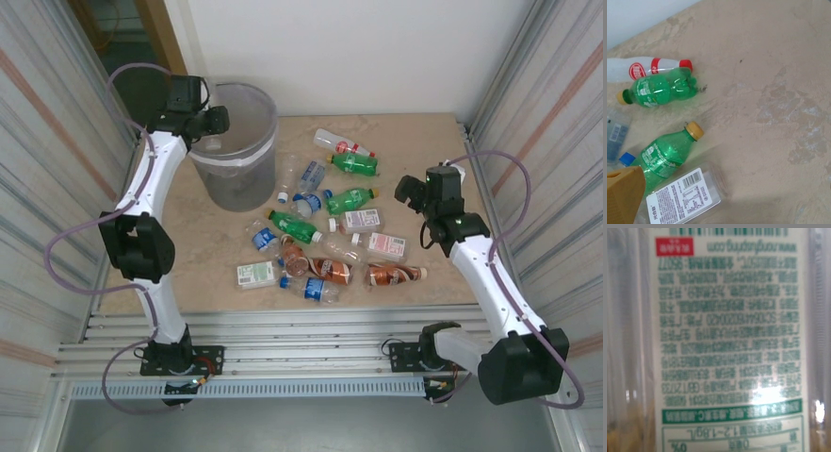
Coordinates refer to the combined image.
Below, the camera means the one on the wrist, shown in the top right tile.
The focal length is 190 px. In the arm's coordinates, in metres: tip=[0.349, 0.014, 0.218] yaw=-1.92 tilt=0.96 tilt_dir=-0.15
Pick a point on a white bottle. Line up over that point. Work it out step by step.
White bottle: at (637, 69)
Going straight down, the gripper lands at: (776, 192)
Offset right in the picture ≈ -0.257 m
Offset up in the picture ≈ 0.229 m
Picture right, in the arm's axes = (cos(yaw), sin(yaw)) = (cos(-1.92), sin(-1.92)) = (-0.342, -0.940)
Picture up, in the arm's axes = (-sin(yaw), cos(yaw)) = (0.940, -0.342)
Move = offset right × picture right + offset up × picture up = -0.257 × (-0.342, -0.940) + 0.229 × (0.940, -0.342) = (0.303, 0.163) m
New position = tip + move = (0.349, 0.014) + (0.303, 0.163) = (0.652, 0.177) m
Distance to move = √(0.303² + 0.163²) = 0.344 m
Lined up to begin with (within 0.02 m)? 0.344 ≥ 0.02, so no
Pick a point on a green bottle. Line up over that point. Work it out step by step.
Green bottle: at (658, 90)
Going straight down, the gripper lands at: (776, 192)
Offset right in the picture ≈ -0.188 m
Offset up in the picture ≈ 0.167 m
Picture right, in the arm's axes = (cos(yaw), sin(yaw)) = (cos(-1.92), sin(-1.92)) = (-0.342, -0.940)
Picture up, in the arm's axes = (-sin(yaw), cos(yaw)) = (0.940, -0.342)
Move = offset right × picture right + offset up × picture up = -0.188 × (-0.342, -0.940) + 0.167 × (0.940, -0.342) = (0.221, 0.120) m
New position = tip + move = (0.349, 0.014) + (0.221, 0.120) = (0.570, 0.134) m
Distance to move = √(0.221² + 0.120²) = 0.251 m
Lined up to begin with (within 0.02 m)? 0.251 ≥ 0.02, so no
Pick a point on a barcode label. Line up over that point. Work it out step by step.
Barcode label: at (682, 197)
Going straight down, the gripper lands at: (776, 192)
Offset right in the picture ≈ -0.125 m
Offset up in the picture ≈ -0.008 m
Picture right, in the arm's axes = (cos(yaw), sin(yaw)) = (cos(-1.92), sin(-1.92)) = (-0.342, -0.940)
Picture up, in the arm's axes = (-sin(yaw), cos(yaw)) = (0.940, -0.342)
Move = offset right × picture right + offset up × picture up = -0.125 × (-0.342, -0.940) + (-0.008) × (0.940, -0.342) = (0.035, 0.120) m
New position = tip + move = (0.349, 0.014) + (0.035, 0.120) = (0.384, 0.134) m
Distance to move = √(0.035² + 0.120²) = 0.125 m
Lined up to begin with (within 0.02 m)? 0.125 ≥ 0.02, so no
